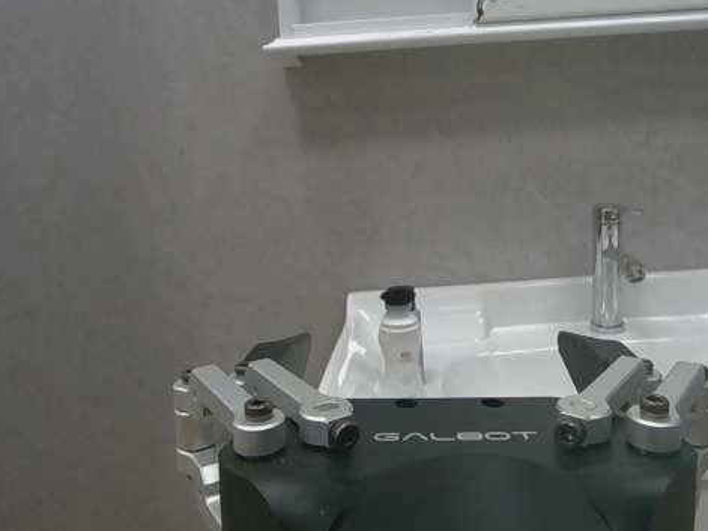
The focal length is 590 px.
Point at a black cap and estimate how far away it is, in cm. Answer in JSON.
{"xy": [397, 294], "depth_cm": 57.3}
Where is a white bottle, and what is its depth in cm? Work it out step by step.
Location: (400, 330)
Endpoints: (379, 342), (421, 341)
Span in the image = sqrt((421 - 379)**2 + (342 - 341)**2) = 42 px
Real span ~ 4.1 cm
Depth = focal length * real span / span in the image = 590 * 4.1 / 42 = 57.6 cm
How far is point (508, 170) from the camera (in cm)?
92.3
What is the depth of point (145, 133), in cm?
92.3
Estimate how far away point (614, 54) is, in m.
0.906
